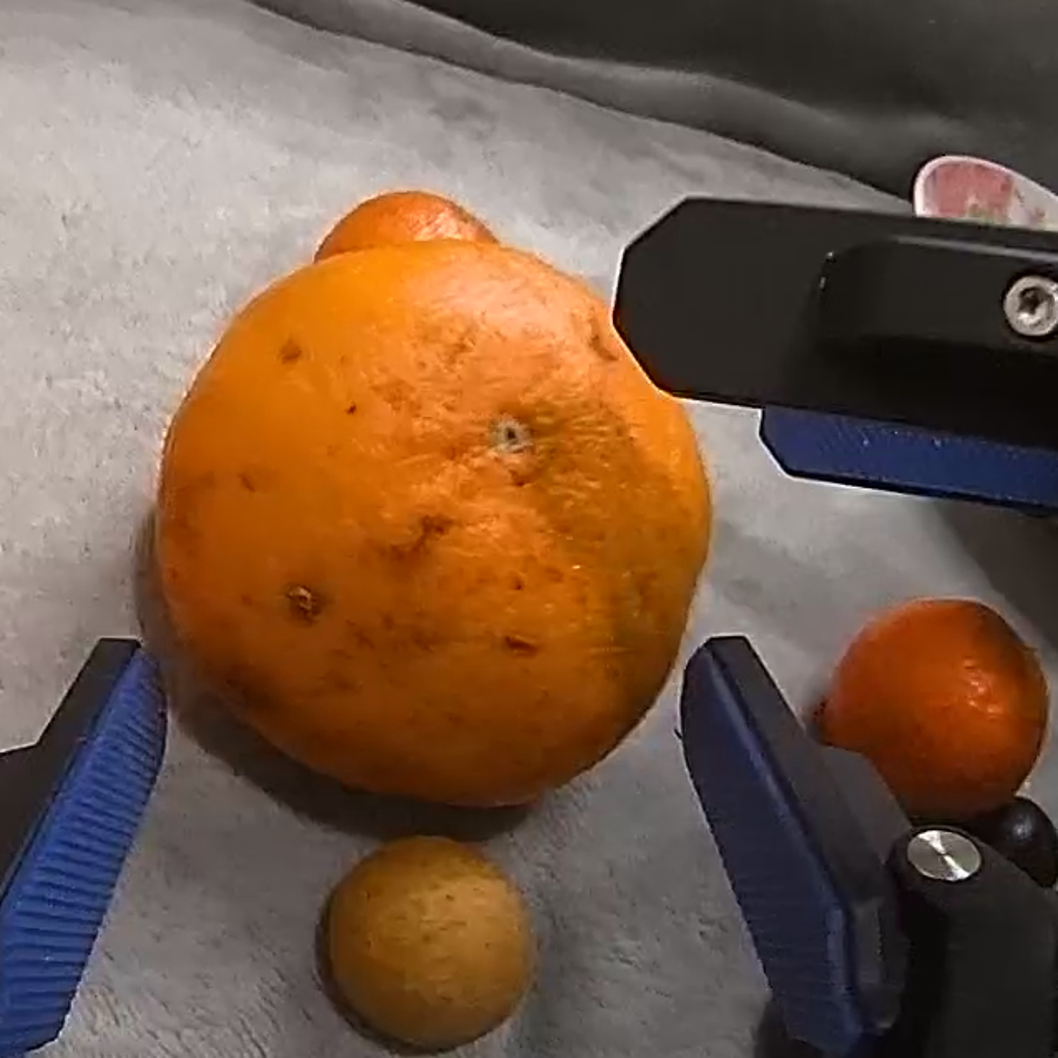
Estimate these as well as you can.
Q: If both were moved onto an empty tray, which would take up more of its surface, the bumpy orange at (432, 505) or the small tan round fruit at (424, 917)?
[1] the bumpy orange
[2] the small tan round fruit
A: [1]
Q: Would a sleeve tailored to the bumpy orange at (432, 505) be too loose on the small tan round fruit at (424, 917)?
[1] yes
[2] no
A: [1]
